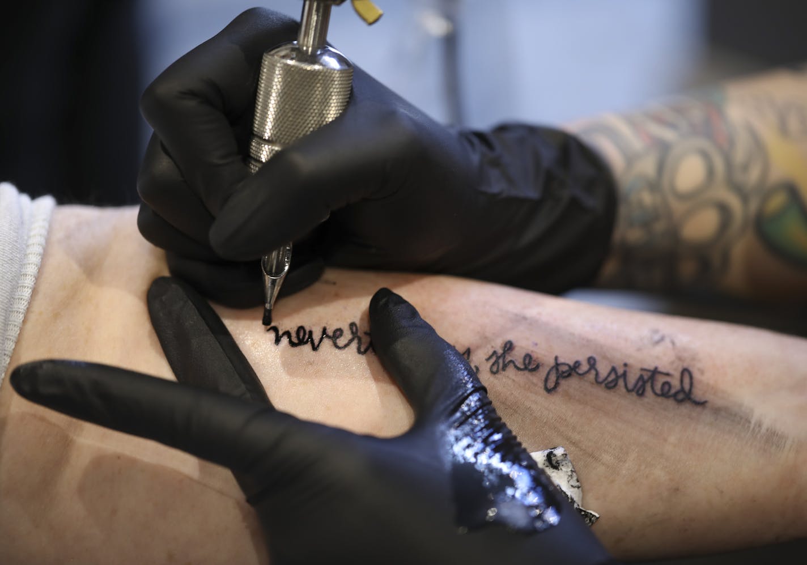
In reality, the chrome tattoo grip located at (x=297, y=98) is 2.5 cm wide.
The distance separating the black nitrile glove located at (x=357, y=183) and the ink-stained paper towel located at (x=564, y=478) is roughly 11.7 cm.
